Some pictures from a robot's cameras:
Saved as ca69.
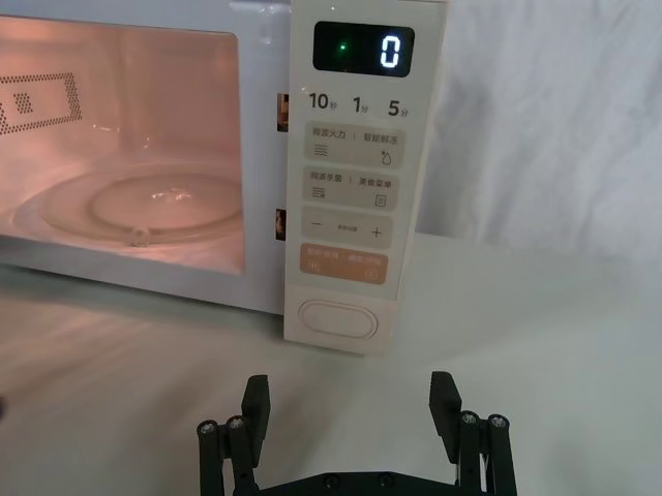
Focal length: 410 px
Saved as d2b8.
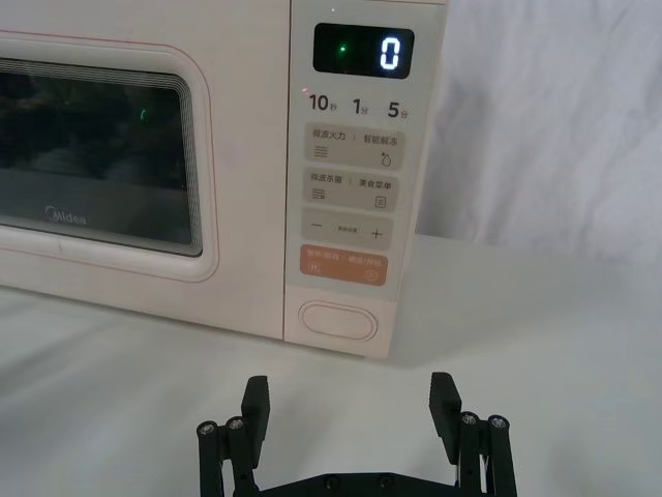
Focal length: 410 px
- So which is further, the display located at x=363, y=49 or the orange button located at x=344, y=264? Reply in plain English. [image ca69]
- Of the display located at x=363, y=49 and the orange button located at x=344, y=264, the one sitting further away is the orange button.
